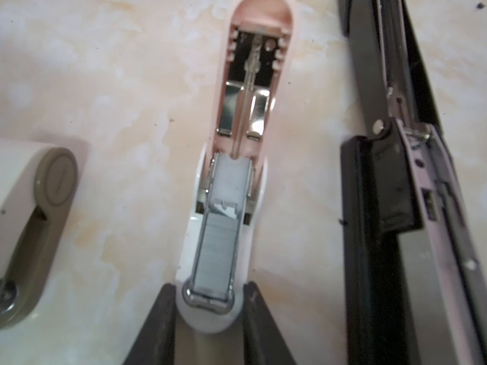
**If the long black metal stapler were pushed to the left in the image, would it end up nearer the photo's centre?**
Yes.

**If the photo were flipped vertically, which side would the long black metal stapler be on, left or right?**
Right.

